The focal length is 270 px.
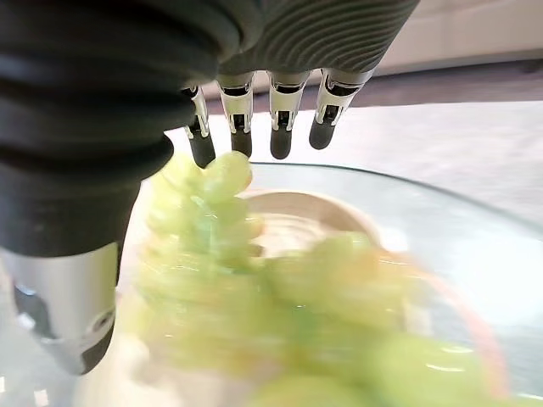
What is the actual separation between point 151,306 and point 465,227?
0.730ft

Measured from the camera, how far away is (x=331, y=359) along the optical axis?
104 mm

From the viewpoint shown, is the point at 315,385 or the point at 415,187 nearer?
the point at 315,385

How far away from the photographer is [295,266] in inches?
5.05

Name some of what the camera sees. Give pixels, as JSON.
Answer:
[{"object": "topmost grapes", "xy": [229, 183]}]

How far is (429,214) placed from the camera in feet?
0.72

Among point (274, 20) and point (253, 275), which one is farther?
point (253, 275)

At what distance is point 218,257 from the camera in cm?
13.3

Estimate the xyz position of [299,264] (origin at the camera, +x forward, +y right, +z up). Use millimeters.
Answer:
(128, 20, -22)

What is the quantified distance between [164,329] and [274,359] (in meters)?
0.06

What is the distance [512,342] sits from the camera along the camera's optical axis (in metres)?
0.14

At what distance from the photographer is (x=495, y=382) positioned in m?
0.12

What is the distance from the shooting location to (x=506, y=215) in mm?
201

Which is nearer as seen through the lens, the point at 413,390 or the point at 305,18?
the point at 305,18

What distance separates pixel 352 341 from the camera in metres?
0.10

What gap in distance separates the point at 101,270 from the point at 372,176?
268 mm

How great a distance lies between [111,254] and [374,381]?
0.10 metres

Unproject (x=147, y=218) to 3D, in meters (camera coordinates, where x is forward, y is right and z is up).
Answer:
(0.173, -0.071, 0.000)
